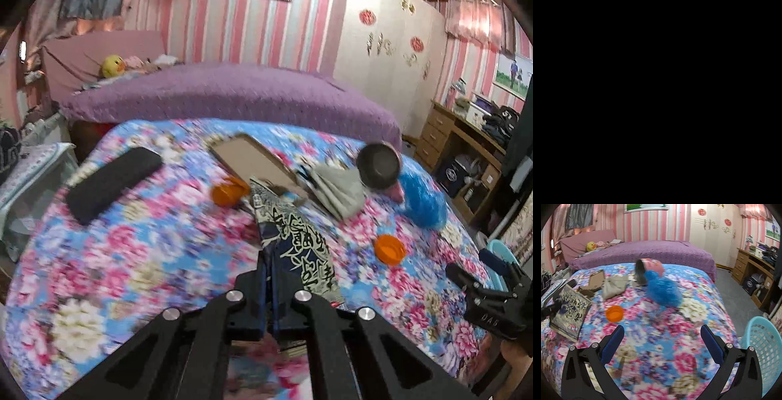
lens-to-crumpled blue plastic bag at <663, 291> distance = 175 millimeters.
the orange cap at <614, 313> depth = 176 millimeters.
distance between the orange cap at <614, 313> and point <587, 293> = 137 millimeters.
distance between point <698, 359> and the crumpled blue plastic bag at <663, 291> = 134 millimeters.
